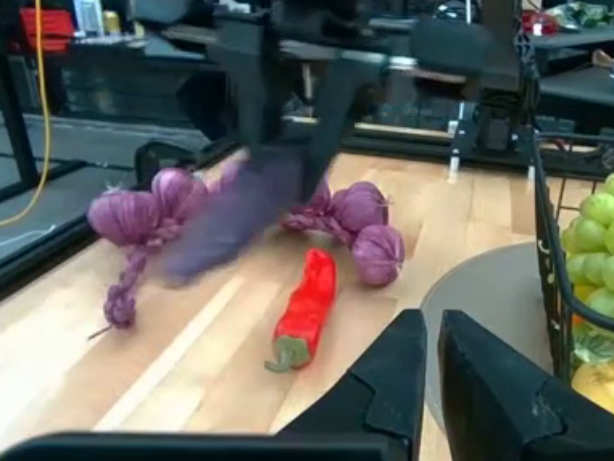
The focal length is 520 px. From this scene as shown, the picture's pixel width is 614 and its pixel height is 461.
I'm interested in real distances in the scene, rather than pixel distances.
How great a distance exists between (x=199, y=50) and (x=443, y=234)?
36.7 centimetres

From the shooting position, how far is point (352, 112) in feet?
0.902

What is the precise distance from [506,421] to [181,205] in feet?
1.459

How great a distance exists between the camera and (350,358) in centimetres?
37.6

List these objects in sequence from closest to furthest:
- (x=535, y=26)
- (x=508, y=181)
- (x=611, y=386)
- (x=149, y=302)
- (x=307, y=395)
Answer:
1. (x=611, y=386)
2. (x=307, y=395)
3. (x=149, y=302)
4. (x=508, y=181)
5. (x=535, y=26)

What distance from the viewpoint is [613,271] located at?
0.279 meters

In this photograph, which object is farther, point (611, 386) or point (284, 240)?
point (284, 240)

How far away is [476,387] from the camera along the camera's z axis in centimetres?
7.1

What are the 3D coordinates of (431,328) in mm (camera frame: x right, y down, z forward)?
(23, 18, 93)

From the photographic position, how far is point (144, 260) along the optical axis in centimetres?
44.8

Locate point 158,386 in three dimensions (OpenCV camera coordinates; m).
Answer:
(-0.095, 0.102, 0.357)

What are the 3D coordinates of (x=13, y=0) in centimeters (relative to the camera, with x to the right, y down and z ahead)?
(-109.8, -87.0, 216.4)

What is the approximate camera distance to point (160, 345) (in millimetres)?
400

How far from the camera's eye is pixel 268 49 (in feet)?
0.860

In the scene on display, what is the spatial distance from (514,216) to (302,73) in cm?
42.2

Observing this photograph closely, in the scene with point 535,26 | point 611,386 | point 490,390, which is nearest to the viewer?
point 490,390

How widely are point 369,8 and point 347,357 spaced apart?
23.7 centimetres

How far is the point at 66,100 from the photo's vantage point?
11.883 ft

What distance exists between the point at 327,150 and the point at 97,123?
383.6 cm

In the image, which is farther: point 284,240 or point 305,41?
point 284,240

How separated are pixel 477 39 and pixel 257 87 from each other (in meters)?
0.118

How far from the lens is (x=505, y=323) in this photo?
0.415 metres

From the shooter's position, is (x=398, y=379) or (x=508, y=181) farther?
(x=508, y=181)
